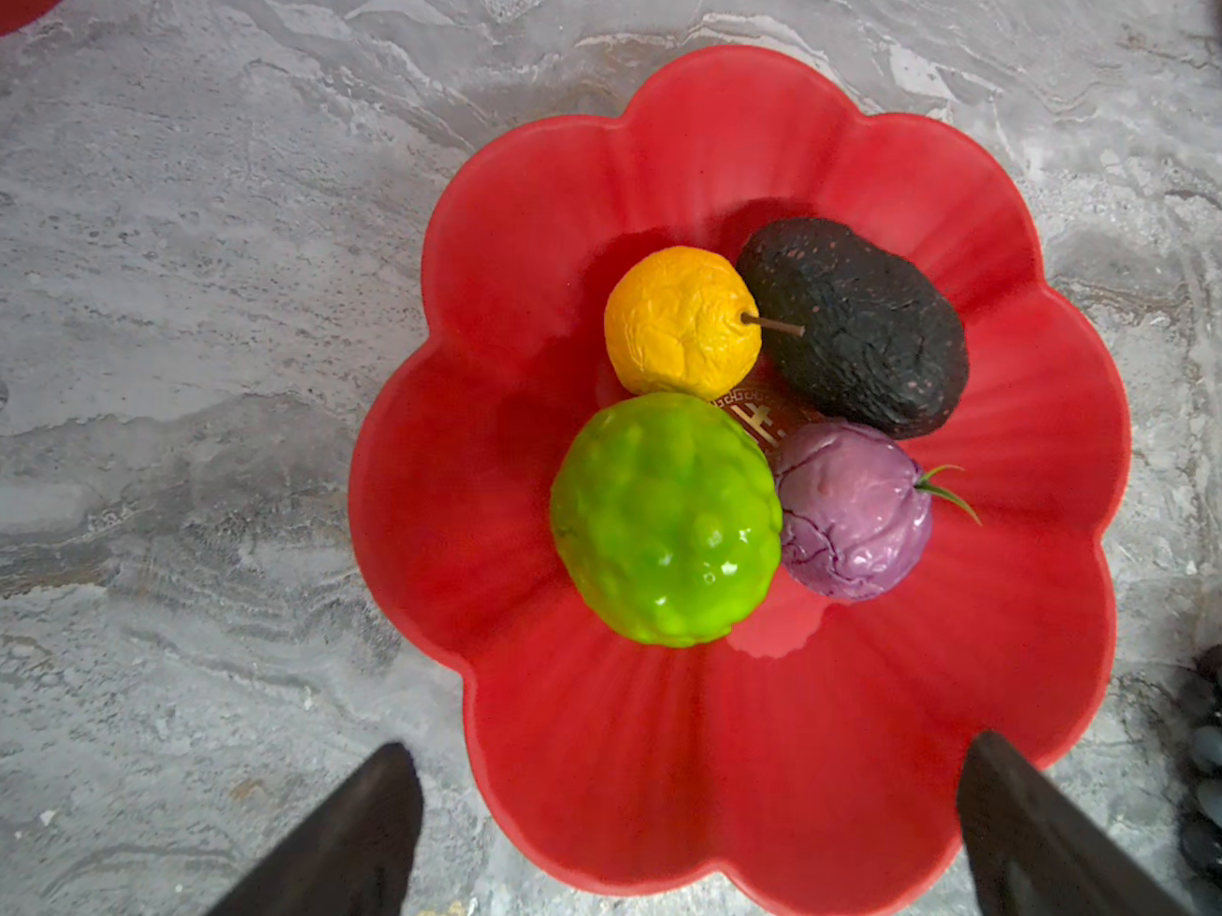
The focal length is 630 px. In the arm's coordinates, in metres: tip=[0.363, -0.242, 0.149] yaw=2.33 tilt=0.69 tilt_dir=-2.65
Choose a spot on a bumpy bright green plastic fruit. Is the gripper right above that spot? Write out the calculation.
Bumpy bright green plastic fruit: pixel (665, 507)
Spot straight below the gripper: (602, 647)
Error right in the image ≈ 0.010 m
Error up in the image ≈ 0.041 m
Image right, in the arm's axes = (cos(yaw), sin(yaw)) = (cos(2.33), sin(2.33)) = (-0.688, 0.725)
Image up, in the arm's axes = (-sin(yaw), cos(yaw)) = (-0.725, -0.688)
Move = error right × image right + error up × image up = 0.010 × (-0.688, 0.725) + 0.041 × (-0.725, -0.688) = (-0.037, -0.021) m
New position = tip + move = (0.363, -0.242) + (-0.037, -0.021) = (0.326, -0.263) m
Length of the move = √((-0.037)² + (-0.021)²) = 0.043 m
Lined up (within 0.02 m)? 0.043 ≥ 0.02, so no
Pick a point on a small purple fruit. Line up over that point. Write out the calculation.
Small purple fruit: pixel (852, 487)
Spot straight below the gripper: (602, 647)
Error right in the image ≈ 0.072 m
Error up in the image ≈ 0.049 m
Image right, in the arm's axes = (cos(yaw), sin(yaw)) = (cos(2.33), sin(2.33)) = (-0.688, 0.725)
Image up, in the arm's axes = (-sin(yaw), cos(yaw)) = (-0.725, -0.688)
Move = error right × image right + error up × image up = 0.072 × (-0.688, 0.725) + 0.049 × (-0.725, -0.688) = (-0.085, 0.018) m
New position = tip + move = (0.363, -0.242) + (-0.085, 0.018) = (0.278, -0.224) m
Length of the move = √((-0.085)² + 0.018²) = 0.087 m
Lined up before the move (within 0.02 m)? 0.087 ≥ 0.02, so no
